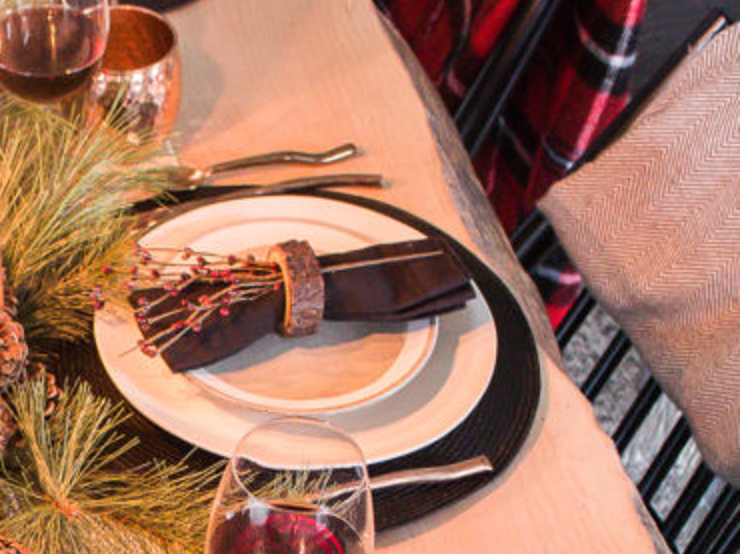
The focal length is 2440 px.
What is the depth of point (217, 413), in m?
1.561
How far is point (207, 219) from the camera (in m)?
1.674
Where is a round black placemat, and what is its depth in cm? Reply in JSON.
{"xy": [457, 443], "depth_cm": 155.2}
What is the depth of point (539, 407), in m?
1.580
